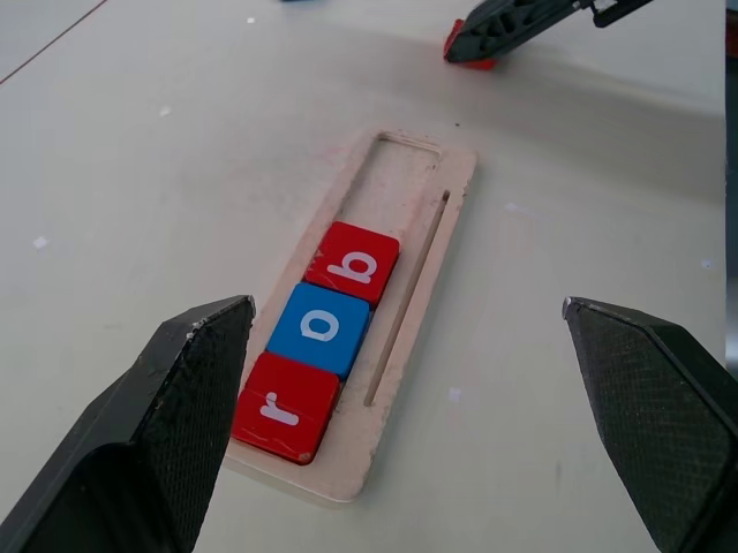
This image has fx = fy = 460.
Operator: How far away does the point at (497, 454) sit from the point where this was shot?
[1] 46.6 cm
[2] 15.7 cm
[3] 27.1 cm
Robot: 2
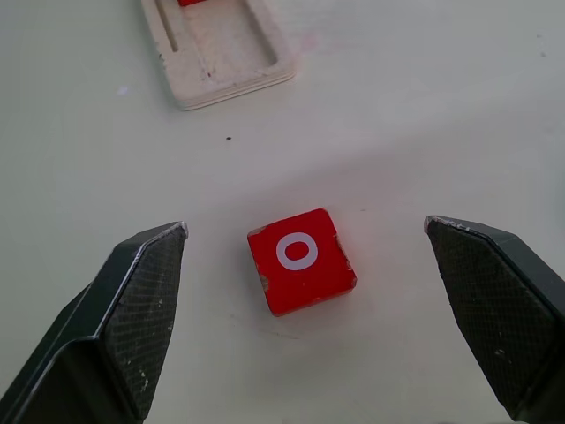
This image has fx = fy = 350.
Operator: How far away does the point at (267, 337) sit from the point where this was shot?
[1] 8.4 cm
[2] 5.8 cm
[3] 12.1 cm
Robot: 3
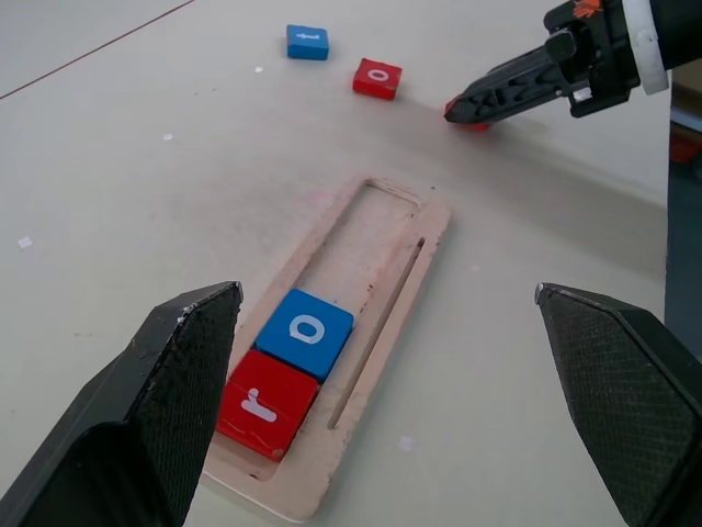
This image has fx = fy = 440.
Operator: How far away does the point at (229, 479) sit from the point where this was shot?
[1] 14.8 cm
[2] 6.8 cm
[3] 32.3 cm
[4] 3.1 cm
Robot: 1
